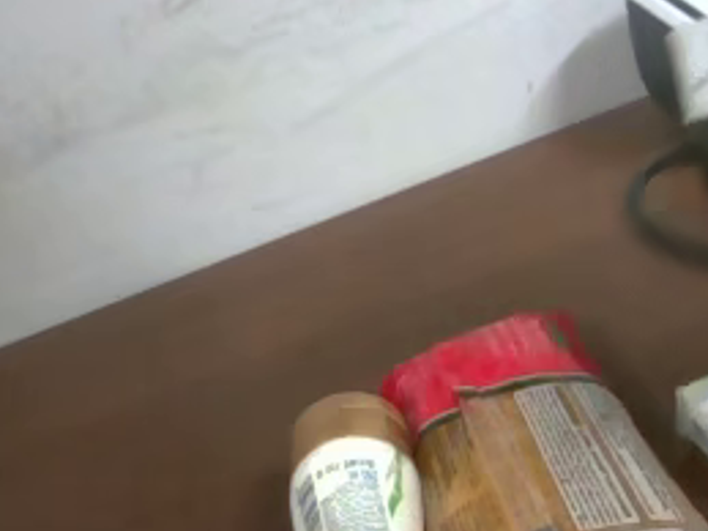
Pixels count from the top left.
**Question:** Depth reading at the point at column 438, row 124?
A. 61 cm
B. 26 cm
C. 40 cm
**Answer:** A. 61 cm

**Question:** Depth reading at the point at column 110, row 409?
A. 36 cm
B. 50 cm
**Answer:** B. 50 cm

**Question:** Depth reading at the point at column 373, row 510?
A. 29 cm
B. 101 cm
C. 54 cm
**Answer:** A. 29 cm

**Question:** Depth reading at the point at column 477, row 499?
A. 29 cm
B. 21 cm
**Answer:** A. 29 cm

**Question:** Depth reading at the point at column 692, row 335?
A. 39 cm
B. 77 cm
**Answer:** A. 39 cm

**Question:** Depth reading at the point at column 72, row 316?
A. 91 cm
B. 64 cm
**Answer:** B. 64 cm

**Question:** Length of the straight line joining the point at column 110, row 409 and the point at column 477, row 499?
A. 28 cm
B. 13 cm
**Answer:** A. 28 cm

